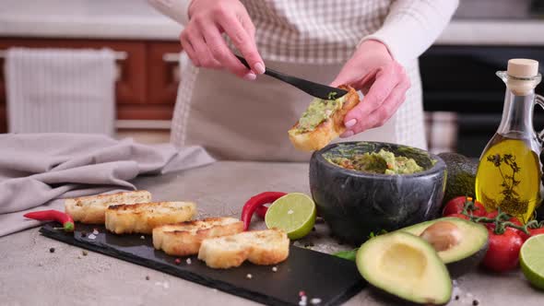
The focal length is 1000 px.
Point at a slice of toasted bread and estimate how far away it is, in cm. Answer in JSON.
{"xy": [245, 249], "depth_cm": 100.4}
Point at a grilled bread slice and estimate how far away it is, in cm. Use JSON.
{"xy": [147, 216], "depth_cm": 108.3}
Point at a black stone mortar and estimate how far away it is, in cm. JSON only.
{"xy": [374, 192], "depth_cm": 104.6}
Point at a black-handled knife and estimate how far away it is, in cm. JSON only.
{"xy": [303, 84], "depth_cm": 117.8}
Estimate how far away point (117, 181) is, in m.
1.250
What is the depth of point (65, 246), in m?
1.069
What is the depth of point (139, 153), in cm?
134.6
